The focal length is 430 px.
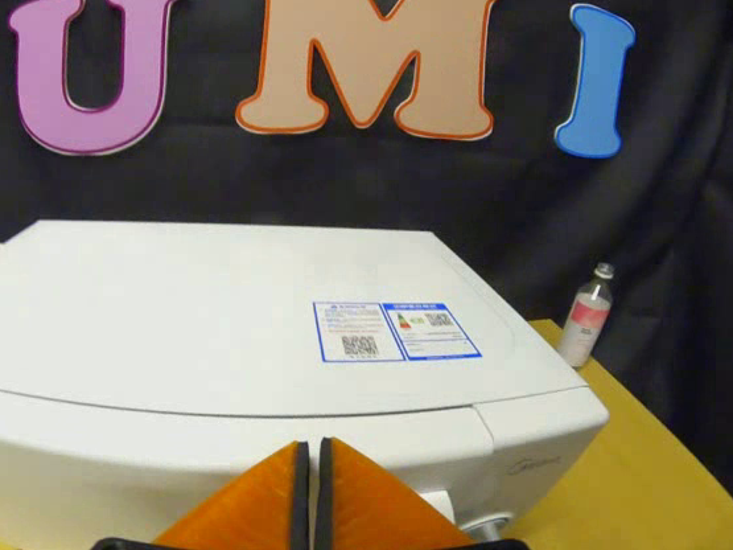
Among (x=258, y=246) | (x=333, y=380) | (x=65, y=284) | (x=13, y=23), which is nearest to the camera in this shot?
(x=333, y=380)

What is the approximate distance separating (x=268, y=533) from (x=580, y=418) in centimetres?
15.1

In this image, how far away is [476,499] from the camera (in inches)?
7.05

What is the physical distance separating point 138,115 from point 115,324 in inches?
17.35

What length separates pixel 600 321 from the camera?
0.530 m

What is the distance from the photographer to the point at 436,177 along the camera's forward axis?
581 millimetres

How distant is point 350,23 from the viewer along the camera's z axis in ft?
1.485

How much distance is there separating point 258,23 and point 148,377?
50.5cm

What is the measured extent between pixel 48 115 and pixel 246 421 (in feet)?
2.021

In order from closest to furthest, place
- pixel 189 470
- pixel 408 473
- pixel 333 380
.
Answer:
pixel 189 470 < pixel 408 473 < pixel 333 380

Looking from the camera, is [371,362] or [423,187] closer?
[371,362]

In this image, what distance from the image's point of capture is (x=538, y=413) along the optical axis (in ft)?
0.569

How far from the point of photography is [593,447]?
0.438m

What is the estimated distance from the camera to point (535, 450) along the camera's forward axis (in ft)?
0.546

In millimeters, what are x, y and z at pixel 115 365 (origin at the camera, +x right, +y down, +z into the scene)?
(-110, 47, 160)

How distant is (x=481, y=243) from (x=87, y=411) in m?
0.591

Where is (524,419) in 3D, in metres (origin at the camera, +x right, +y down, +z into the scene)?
(0.072, 0.072, 0.169)

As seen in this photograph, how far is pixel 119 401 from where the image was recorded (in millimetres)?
142

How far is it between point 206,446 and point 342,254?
0.664 ft

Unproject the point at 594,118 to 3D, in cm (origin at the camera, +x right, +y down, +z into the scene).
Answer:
(37.4, -27.5, 56.2)

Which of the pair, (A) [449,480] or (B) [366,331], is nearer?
(A) [449,480]

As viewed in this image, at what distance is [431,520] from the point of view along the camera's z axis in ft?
0.309

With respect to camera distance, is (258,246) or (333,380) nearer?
(333,380)
